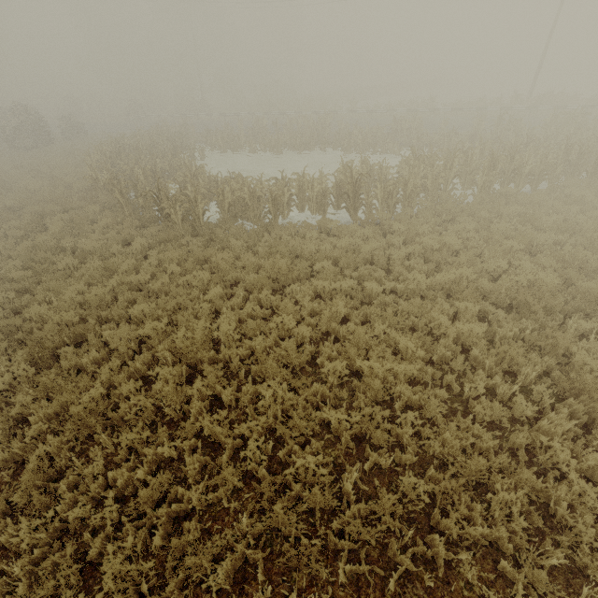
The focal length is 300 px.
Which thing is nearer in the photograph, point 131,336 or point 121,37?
point 131,336

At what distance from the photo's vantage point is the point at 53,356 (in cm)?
678

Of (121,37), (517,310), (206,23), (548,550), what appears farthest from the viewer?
(121,37)

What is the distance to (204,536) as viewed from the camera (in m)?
4.07

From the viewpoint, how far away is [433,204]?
39.1 feet

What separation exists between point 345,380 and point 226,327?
2733 mm

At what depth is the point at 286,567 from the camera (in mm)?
3775

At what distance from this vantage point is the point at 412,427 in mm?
5117

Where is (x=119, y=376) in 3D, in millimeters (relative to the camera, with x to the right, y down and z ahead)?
(-3584, 1536, 5957)

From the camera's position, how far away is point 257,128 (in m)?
24.6

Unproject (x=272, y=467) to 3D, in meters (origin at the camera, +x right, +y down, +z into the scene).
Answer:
(-0.42, 2.67, 4.73)

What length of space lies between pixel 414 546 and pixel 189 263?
8.11 meters

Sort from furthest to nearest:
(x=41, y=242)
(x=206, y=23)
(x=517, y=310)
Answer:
1. (x=206, y=23)
2. (x=41, y=242)
3. (x=517, y=310)

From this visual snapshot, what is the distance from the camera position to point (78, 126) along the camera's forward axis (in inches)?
1211

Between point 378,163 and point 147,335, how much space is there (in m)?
11.9

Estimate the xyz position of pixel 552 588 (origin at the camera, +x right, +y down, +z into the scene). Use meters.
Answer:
(2.80, 3.19, 3.30)

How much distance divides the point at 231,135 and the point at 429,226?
20196 millimetres

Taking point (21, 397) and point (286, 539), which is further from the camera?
point (21, 397)

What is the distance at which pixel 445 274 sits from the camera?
27.4 ft
